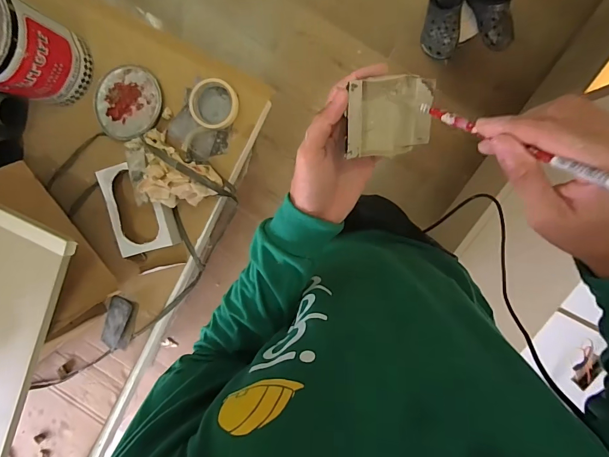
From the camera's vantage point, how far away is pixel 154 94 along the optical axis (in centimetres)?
73.4

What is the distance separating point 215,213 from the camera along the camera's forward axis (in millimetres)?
762

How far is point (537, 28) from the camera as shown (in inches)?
48.73

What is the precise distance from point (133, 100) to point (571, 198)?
758mm

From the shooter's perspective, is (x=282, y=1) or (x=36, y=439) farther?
(x=282, y=1)

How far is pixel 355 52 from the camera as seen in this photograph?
1406 mm

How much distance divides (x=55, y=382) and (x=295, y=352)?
2.606 feet

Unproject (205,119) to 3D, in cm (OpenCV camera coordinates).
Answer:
(-20.2, -22.0, 72.7)

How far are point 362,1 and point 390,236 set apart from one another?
1205 millimetres

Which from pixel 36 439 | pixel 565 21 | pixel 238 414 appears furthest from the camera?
pixel 565 21

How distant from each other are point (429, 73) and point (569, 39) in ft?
1.396

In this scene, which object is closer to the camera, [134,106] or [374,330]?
[374,330]

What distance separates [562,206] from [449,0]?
1.145 m

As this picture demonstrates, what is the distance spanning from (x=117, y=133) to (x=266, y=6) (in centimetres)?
103.1

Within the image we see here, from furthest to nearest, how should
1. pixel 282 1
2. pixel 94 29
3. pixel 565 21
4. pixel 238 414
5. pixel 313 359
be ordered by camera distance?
1. pixel 282 1
2. pixel 565 21
3. pixel 94 29
4. pixel 313 359
5. pixel 238 414

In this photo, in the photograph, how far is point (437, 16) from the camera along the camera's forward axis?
1143 mm

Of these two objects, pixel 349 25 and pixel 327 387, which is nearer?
pixel 327 387

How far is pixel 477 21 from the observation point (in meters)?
1.182

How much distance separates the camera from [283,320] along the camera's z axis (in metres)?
0.422

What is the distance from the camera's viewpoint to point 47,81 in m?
0.648

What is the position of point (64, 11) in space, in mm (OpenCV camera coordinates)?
(-485, -437, 701)

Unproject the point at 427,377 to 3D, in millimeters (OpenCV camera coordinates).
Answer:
(92, 113, 286)

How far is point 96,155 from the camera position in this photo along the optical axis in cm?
79.1
